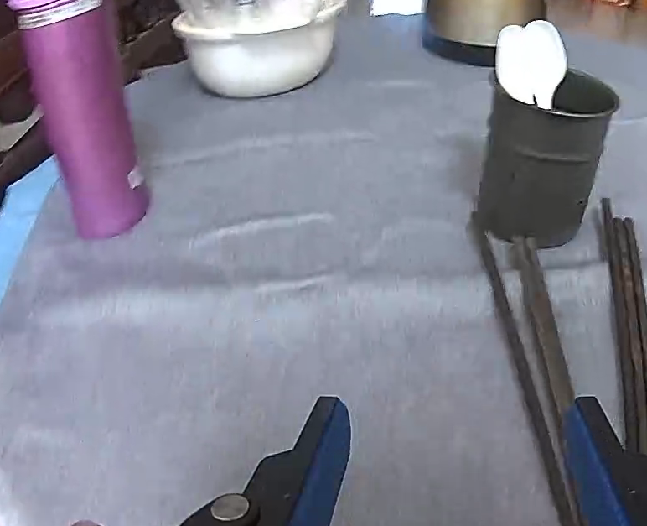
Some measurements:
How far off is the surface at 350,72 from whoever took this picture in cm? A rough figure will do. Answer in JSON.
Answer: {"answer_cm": 54}
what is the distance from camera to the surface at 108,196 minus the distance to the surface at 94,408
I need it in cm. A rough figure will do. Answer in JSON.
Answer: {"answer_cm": 9}
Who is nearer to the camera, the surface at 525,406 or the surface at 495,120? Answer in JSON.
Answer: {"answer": "surface at 525,406"}
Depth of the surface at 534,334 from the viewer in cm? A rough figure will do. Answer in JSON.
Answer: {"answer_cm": 26}
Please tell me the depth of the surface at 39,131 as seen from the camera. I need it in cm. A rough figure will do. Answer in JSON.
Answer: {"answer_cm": 48}
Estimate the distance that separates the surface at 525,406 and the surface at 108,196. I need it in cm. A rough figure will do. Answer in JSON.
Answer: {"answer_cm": 30}
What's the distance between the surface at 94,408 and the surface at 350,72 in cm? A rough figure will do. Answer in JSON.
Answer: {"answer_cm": 43}
